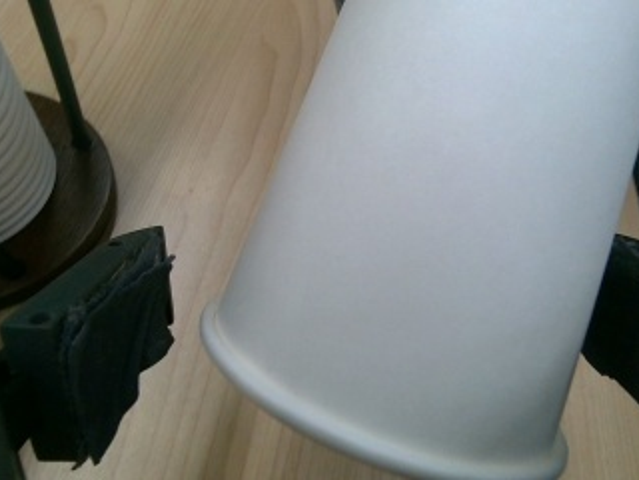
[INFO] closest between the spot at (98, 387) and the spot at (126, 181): spot at (98, 387)
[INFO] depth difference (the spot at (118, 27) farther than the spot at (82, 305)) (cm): 18.7
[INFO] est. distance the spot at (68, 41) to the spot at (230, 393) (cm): 21.1
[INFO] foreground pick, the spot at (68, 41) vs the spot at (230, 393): spot at (230, 393)
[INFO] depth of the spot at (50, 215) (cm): 17.6
